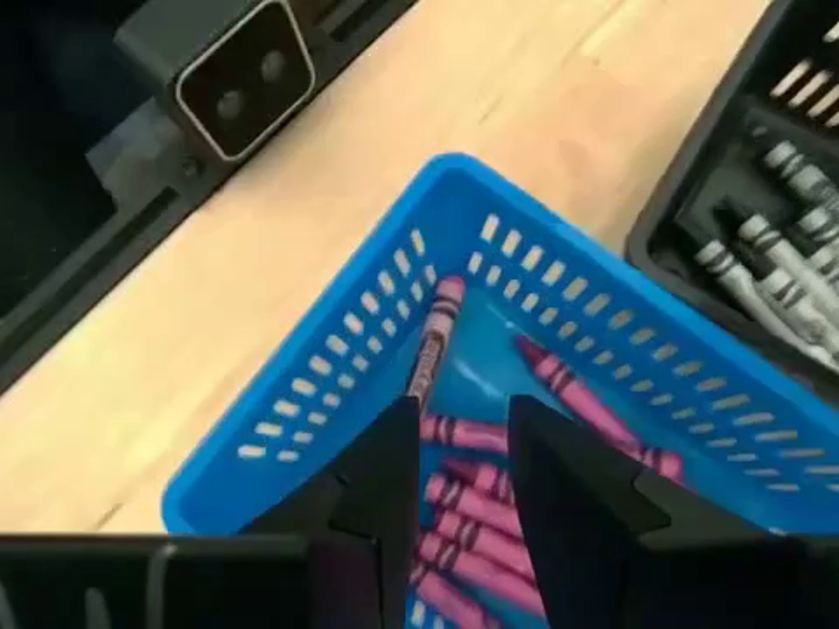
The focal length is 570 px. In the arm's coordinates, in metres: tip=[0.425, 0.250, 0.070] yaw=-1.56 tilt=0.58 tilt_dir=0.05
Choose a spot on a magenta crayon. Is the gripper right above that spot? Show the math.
Magenta crayon: at (483, 540)
Where the gripper would land: (456, 423)
Offset right in the picture ≈ 0.007 m
Offset up in the picture ≈ -0.034 m
Picture right, in the arm's axes = (cos(yaw), sin(yaw)) = (cos(-1.56), sin(-1.56)) = (0.011, -1.000)
Picture up, in the arm's axes = (-sin(yaw), cos(yaw)) = (1.000, 0.011)
Move = offset right * picture right + offset up * picture up = 0.007 * (0.011, -1.000) + (-0.034) * (1.000, 0.011) = (-0.034, -0.007) m
Target = tip + move = (0.425, 0.250) + (-0.034, -0.007) = (0.391, 0.243) m
Length of the move = sqrt((-0.034)^2 + (-0.007)^2) = 0.035 m
Lined up (within 0.02 m)? 0.035 >= 0.02, so no
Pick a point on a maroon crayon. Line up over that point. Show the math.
Maroon crayon: at (448, 430)
Where the gripper would land: (456, 423)
Offset right in the picture ≈ -0.003 m
Offset up in the picture ≈ -0.002 m
Picture right, in the arm's axes = (cos(yaw), sin(yaw)) = (cos(-1.56), sin(-1.56)) = (0.011, -1.000)
Picture up, in the arm's axes = (-sin(yaw), cos(yaw)) = (1.000, 0.011)
Move = offset right * picture right + offset up * picture up = -0.003 * (0.011, -1.000) + (-0.002) * (1.000, 0.011) = (-0.002, 0.003) m
Target = tip + move = (0.425, 0.250) + (-0.002, 0.003) = (0.423, 0.253) m
Length of the move = sqrt((-0.002)^2 + 0.003^2) = 0.004 m
Lined up to begin with (within 0.02 m)? 0.004 < 0.02, so yes
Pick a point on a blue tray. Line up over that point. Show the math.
Blue tray: at (782, 462)
Where the gripper would land: (456, 423)
Offset right in the picture ≈ 0.087 m
Offset up in the picture ≈ -0.011 m
Picture right, in the arm's axes = (cos(yaw), sin(yaw)) = (cos(-1.56), sin(-1.56)) = (0.011, -1.000)
Picture up, in the arm's axes = (-sin(yaw), cos(yaw)) = (1.000, 0.011)
Move = offset right * picture right + offset up * picture up = 0.087 * (0.011, -1.000) + (-0.011) * (1.000, 0.011) = (-0.010, -0.087) m
Target = tip + move = (0.425, 0.250) + (-0.010, -0.087) = (0.415, 0.163) m
Length of the move = sqrt((-0.010)^2 + (-0.087)^2) = 0.088 m
Lined up to begin with (within 0.02 m)? 0.088 >= 0.02, so no
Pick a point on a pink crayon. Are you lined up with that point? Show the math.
Pink crayon: at (437, 549)
Where the gripper would land: (456, 423)
Offset right in the picture ≈ -0.006 m
Offset up in the picture ≈ -0.037 m
Picture right, in the arm's axes = (cos(yaw), sin(yaw)) = (cos(-1.56), sin(-1.56)) = (0.011, -1.000)
Picture up, in the arm's axes = (-sin(yaw), cos(yaw)) = (1.000, 0.011)
Move = offset right * picture right + offset up * picture up = -0.006 * (0.011, -1.000) + (-0.037) * (1.000, 0.011) = (-0.037, 0.006) m
Target = tip + move = (0.425, 0.250) + (-0.037, 0.006) = (0.388, 0.256) m
Length of the move = sqrt((-0.037)^2 + 0.006^2) = 0.037 m
Lined up (within 0.02 m)? 0.037 >= 0.02, so no
